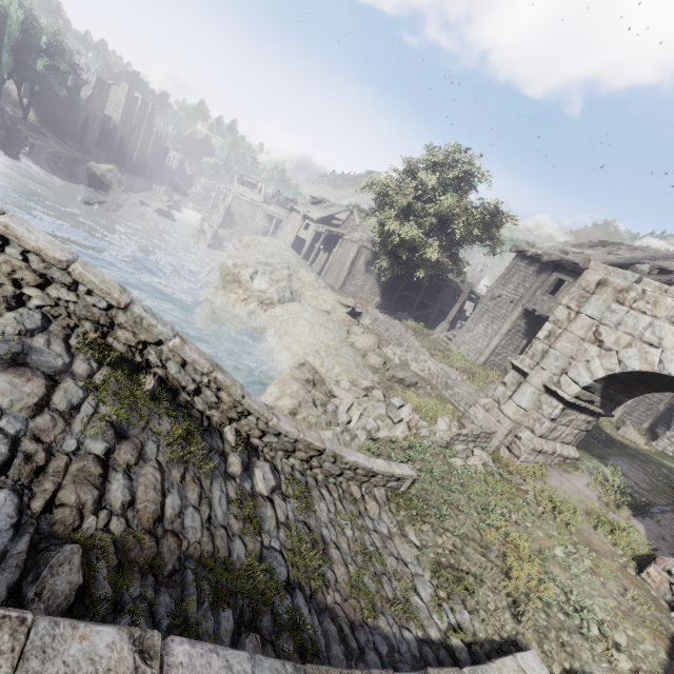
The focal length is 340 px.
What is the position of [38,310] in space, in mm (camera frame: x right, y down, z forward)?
(-3449, -310, 3893)

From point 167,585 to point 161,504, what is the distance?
74 centimetres

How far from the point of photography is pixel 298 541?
5.00 meters

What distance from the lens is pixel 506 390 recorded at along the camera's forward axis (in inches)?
446

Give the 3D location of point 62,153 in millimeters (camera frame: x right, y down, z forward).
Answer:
(-34979, -23431, 42969)

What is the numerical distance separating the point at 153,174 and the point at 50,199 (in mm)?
63730

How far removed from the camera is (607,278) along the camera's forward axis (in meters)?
9.48

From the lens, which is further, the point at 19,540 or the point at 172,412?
the point at 172,412

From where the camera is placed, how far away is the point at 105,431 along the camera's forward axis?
3.47 m

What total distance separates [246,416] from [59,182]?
126 ft

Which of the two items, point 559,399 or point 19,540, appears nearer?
point 19,540

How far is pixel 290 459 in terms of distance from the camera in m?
6.51

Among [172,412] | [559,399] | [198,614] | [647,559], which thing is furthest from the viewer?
[559,399]

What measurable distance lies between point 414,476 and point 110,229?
2821 centimetres

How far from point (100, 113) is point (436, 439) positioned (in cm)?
7135

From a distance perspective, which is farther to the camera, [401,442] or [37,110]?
[37,110]

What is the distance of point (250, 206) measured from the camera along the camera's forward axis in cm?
5672

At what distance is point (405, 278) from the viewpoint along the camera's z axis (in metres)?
32.6

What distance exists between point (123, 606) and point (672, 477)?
58.5 feet

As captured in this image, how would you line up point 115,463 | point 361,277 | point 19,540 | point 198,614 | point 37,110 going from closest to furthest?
point 19,540 → point 198,614 → point 115,463 → point 361,277 → point 37,110

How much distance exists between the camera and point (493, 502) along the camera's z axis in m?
8.45

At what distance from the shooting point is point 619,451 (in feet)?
44.5

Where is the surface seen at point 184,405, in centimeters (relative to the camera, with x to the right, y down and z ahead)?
(-225, 102, 499)
